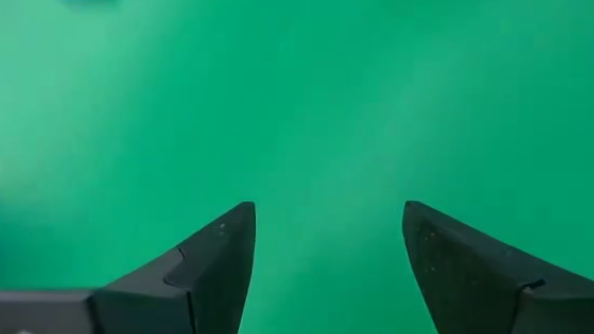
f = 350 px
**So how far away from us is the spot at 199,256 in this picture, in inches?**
approx. 2.8 inches

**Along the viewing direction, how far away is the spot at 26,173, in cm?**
approx. 22.3 centimeters

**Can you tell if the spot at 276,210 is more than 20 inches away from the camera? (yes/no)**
no

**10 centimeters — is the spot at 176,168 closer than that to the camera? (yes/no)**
no

